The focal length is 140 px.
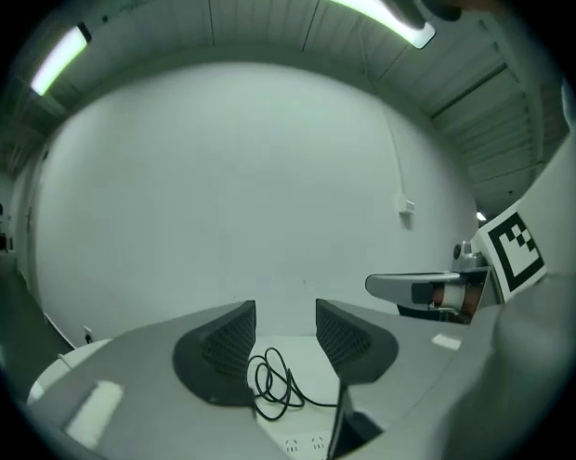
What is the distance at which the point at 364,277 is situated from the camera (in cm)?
52.7

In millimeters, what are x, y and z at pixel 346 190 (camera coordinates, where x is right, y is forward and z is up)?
(246, 549, 165)

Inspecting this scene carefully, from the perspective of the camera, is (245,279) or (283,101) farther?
(283,101)

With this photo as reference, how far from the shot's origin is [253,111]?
507 mm

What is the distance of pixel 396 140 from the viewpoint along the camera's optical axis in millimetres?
662

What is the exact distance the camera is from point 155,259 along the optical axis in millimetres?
396

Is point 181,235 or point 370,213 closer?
point 181,235

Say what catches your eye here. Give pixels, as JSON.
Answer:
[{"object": "cord", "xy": [275, 385]}]

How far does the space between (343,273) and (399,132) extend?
999 mm

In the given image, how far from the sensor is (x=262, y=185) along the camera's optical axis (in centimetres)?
48.9

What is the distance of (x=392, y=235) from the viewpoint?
574 mm

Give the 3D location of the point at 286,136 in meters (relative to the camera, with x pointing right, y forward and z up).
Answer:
(-0.005, 0.523, 0.391)

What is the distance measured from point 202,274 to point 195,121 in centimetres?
64.6

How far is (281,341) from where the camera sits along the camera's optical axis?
415 millimetres

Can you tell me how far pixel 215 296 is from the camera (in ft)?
1.40

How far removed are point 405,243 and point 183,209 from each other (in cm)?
99.3

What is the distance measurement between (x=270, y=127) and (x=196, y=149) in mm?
319
